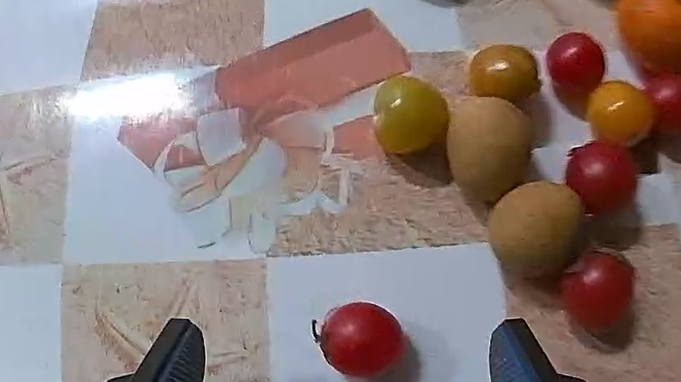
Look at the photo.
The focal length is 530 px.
<question>After rotating the photo 90 degrees counterclockwise, is the tan round fruit located at x=535, y=225 higher or lower than the red cherry tomato located at x=358, y=337?</question>
<answer>Higher.</answer>
<question>If a robot told to pick up whichever of the tan round fruit located at x=535, y=225 or the red cherry tomato located at x=358, y=337 is on the left grabbed the wrong one, which did it grab?</question>
<answer>The tan round fruit.</answer>
<question>If the photo were mistakenly rotated 180 degrees and then flipped left-to-right, which side of centre would the orange located at x=664, y=15 be on, right or left?</question>
<answer>Right.</answer>
